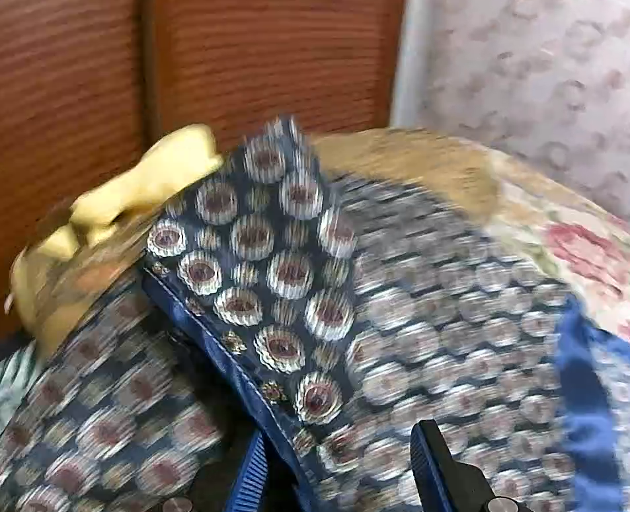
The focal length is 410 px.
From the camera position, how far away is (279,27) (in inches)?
30.42

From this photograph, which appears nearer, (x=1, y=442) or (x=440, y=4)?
(x=1, y=442)

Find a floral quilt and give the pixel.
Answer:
[607, 260]

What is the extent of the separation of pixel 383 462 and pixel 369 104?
3.763 feet

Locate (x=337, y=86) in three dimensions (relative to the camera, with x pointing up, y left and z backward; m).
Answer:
(0.442, -0.052, -0.999)

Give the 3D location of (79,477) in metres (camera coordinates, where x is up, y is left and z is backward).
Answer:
(-0.057, 0.066, -0.087)

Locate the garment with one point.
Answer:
(270, 300)

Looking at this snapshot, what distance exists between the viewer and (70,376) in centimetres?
10.6

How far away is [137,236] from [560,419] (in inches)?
9.41

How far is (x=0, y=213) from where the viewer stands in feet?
1.674

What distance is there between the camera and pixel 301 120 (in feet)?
3.128

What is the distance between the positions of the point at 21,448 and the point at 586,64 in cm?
196.5

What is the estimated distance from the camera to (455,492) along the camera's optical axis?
7.0cm

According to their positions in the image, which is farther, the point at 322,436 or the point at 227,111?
the point at 227,111

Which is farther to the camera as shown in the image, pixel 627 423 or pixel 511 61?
pixel 511 61

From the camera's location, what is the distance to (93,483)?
0.286 feet

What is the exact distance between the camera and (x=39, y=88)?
489 millimetres

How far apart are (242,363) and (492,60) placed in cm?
196.0

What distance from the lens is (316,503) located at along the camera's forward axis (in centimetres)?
10.0
